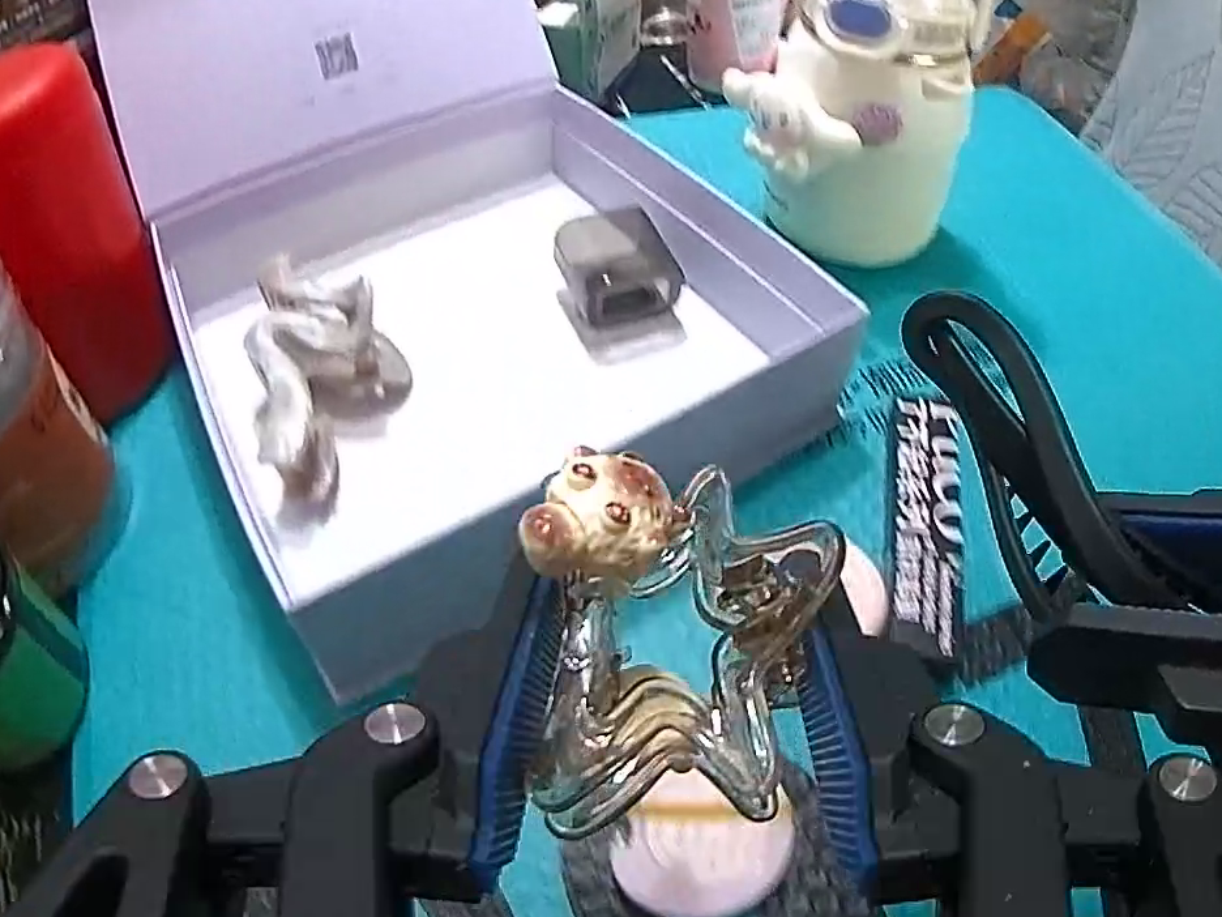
Question: Viewing this image upside down (turned, not mirrored), which side of the cream bottle at pixel [866, 132] is the beige hair clip on, left or right?
Answer: right

Question: If motion from the red canister's position to the beige hair clip's position continued one more equal step, would it end up to the left or right of the beige hair clip?
Answer: right

Question: Suppose the red canister is centered in the frame; which way should the camera turn to center the cream bottle at pixel [866, 132] instead, left or right?
Answer: right

